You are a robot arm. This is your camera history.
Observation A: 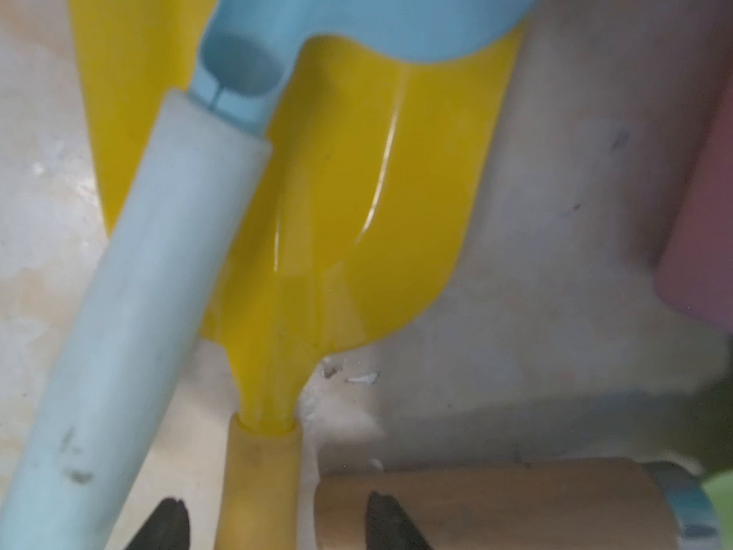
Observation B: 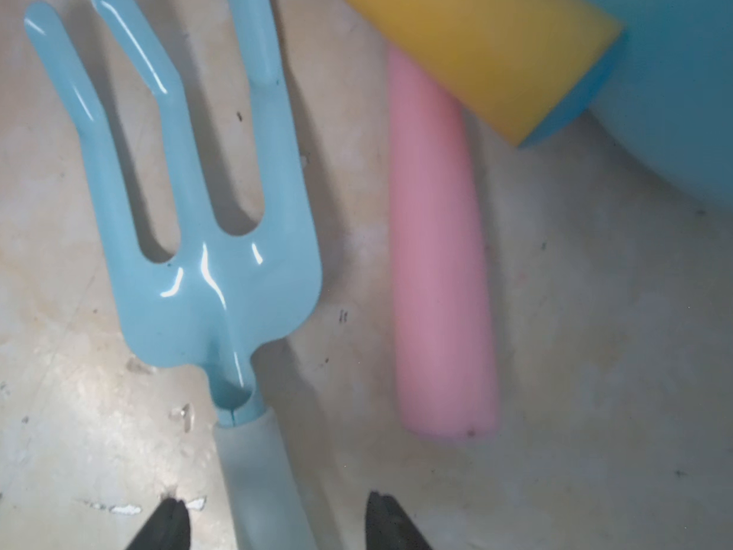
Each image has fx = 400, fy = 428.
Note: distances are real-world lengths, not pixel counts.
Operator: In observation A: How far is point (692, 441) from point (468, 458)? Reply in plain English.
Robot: About 2.3 inches.
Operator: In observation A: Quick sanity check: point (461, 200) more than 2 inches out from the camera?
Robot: Yes
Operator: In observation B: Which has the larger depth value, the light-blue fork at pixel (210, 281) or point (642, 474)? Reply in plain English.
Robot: Probably point (642, 474).
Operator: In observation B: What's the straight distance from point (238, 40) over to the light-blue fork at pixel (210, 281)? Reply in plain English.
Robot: Looks like 2.7 inches.
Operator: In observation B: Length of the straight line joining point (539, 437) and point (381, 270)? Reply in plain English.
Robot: 2.6 inches or so.
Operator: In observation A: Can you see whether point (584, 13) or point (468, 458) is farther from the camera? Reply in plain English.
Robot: Point (468, 458) lies farther out.
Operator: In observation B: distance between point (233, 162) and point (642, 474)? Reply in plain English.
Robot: roughly 5.8 inches
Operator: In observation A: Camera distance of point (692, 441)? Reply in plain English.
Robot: Roughly 5.0 inches from the viewpoint.
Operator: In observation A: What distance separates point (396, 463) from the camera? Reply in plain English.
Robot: It's roughly 4.8 inches from the lens.
